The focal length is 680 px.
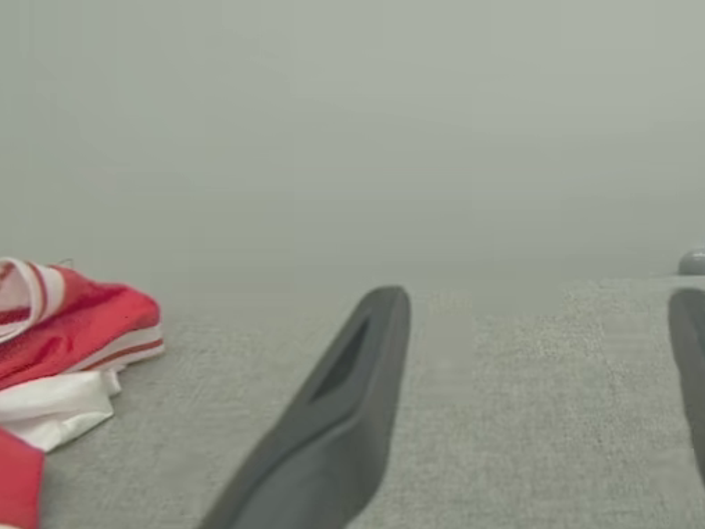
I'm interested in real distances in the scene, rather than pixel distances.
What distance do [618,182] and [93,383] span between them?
0.468 metres

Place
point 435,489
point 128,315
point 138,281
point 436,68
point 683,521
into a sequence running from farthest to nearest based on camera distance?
point 138,281, point 436,68, point 128,315, point 435,489, point 683,521

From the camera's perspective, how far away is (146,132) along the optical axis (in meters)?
0.666

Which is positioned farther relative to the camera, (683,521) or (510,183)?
(510,183)

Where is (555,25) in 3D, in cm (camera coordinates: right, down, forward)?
(16.7, -20.2, 54.9)

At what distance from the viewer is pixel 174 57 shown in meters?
0.630

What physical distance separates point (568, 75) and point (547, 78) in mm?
18

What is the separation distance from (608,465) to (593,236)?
43.7 centimetres

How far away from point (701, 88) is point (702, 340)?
1.819ft

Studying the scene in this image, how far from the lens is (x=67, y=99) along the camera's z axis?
66.7 centimetres

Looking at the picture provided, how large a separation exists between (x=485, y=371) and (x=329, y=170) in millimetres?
390

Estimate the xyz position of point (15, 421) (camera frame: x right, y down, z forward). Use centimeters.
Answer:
(-11.9, 5.8, 29.2)

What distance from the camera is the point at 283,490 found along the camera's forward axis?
0.075 meters

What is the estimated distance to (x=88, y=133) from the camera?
678 millimetres

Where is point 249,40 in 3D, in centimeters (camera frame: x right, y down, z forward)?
(-8.0, -18.6, 61.0)

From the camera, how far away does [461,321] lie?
336 mm

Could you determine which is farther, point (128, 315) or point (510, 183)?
point (510, 183)

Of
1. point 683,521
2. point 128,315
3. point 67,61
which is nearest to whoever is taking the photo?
point 683,521

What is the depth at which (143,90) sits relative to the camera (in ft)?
2.128

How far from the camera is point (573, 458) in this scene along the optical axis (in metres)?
0.231

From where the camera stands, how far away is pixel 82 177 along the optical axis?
27.53 inches

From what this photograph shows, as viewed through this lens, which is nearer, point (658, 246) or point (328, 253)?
point (658, 246)

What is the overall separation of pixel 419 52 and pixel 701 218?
0.307 meters
